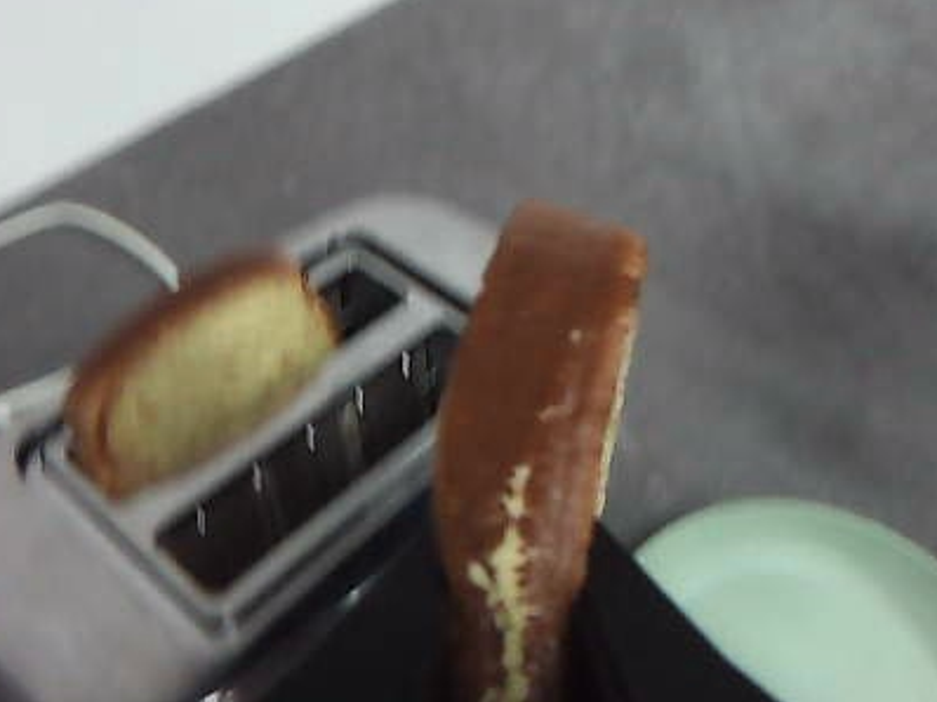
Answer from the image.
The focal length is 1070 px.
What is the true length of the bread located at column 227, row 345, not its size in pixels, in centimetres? 10 cm
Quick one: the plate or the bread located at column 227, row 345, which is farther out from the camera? the plate
